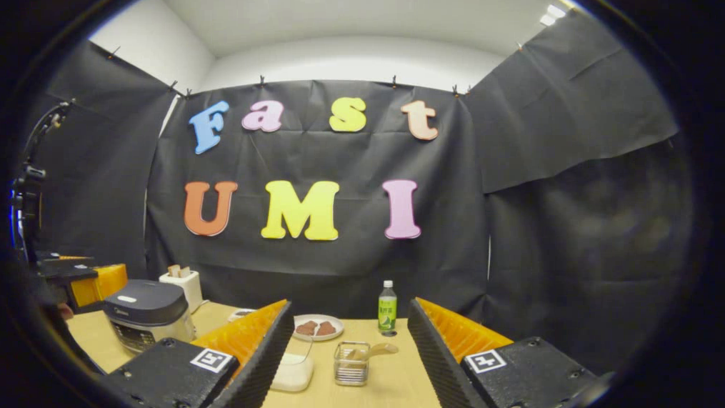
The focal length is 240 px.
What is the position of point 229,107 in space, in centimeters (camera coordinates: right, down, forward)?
(-75.3, -64.5, 105.9)

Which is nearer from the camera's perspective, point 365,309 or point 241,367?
point 241,367

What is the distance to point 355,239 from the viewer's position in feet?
3.26

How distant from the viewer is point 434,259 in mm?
1000

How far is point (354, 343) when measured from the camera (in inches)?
17.70

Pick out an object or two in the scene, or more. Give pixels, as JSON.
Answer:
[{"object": "wooden spoon", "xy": [380, 349]}, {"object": "rice cooker", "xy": [145, 312]}, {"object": "clear chopstick holder", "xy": [350, 364]}]

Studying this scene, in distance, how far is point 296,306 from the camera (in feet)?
2.95

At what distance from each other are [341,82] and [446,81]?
0.72m

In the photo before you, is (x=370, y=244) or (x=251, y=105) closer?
(x=370, y=244)

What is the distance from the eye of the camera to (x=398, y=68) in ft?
5.17

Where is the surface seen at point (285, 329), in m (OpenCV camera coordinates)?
(-0.046, 0.087, 0.116)

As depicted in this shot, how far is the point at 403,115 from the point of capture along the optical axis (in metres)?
1.15

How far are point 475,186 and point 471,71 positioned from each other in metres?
1.46

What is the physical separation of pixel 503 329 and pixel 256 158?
4.972ft

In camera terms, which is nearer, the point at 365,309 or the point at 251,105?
the point at 365,309

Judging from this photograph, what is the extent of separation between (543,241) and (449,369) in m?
0.93

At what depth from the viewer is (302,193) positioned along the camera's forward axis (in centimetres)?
103.3

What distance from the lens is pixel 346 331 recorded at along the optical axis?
67.9cm
